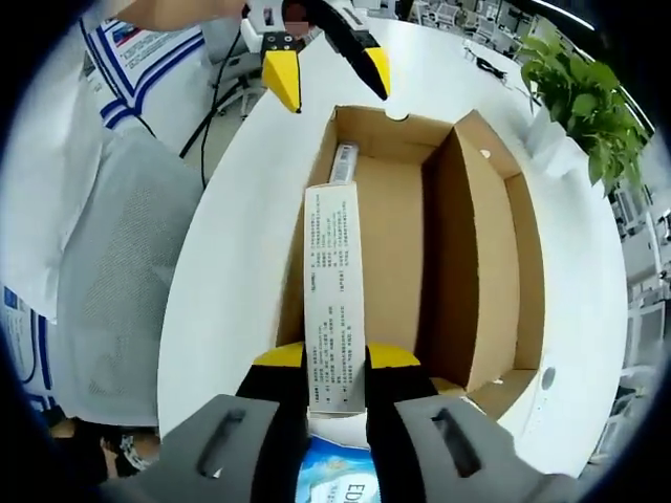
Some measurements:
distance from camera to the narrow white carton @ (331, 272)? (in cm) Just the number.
9.8
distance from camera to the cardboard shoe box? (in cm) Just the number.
19.0
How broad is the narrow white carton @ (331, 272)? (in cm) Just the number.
2.6
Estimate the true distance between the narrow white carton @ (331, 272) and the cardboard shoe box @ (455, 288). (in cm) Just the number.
15.2
